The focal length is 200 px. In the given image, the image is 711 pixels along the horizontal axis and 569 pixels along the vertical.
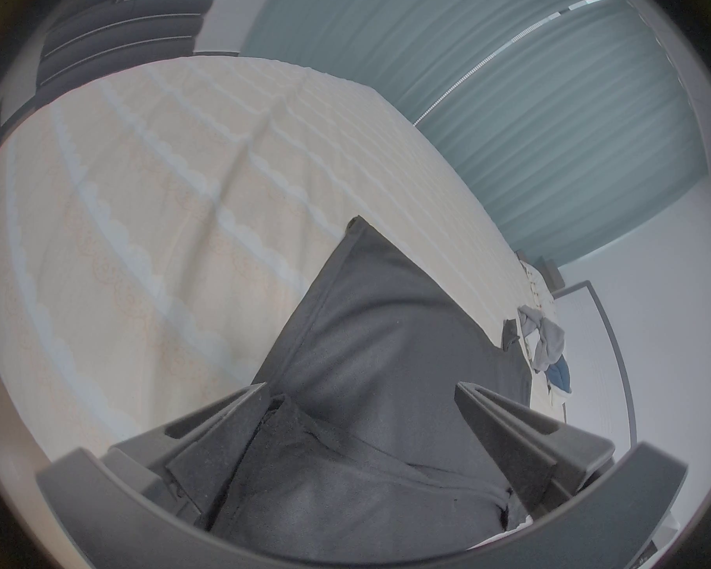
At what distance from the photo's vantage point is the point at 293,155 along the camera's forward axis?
217mm

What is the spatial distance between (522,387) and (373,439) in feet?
1.548

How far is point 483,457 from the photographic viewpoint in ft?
0.623

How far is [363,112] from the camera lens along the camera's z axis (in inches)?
18.94

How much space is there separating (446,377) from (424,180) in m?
0.478

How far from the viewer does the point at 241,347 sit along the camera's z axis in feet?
0.377

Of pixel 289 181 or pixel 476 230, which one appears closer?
pixel 289 181

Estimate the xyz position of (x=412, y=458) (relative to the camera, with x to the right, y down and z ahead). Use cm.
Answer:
(4.9, 15.0, 13.6)

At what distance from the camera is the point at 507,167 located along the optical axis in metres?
1.058

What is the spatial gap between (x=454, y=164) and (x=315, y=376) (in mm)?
1552

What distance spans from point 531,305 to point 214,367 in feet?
4.110

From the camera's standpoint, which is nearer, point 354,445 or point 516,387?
point 354,445

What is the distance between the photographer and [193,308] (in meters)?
0.105

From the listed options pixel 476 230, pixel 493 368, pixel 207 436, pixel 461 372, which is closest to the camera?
pixel 207 436

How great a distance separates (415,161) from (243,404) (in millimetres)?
640

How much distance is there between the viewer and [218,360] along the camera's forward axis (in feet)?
0.338

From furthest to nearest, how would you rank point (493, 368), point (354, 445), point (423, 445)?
point (493, 368) > point (423, 445) > point (354, 445)

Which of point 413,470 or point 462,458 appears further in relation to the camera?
point 462,458

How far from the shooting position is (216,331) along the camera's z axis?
0.109m

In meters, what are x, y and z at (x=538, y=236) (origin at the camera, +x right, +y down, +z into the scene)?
(1.537, -0.411, 1.308)

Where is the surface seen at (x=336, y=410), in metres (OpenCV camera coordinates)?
(-0.014, 0.086, 0.124)

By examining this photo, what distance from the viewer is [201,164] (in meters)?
0.140

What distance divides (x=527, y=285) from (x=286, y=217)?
140.6 centimetres
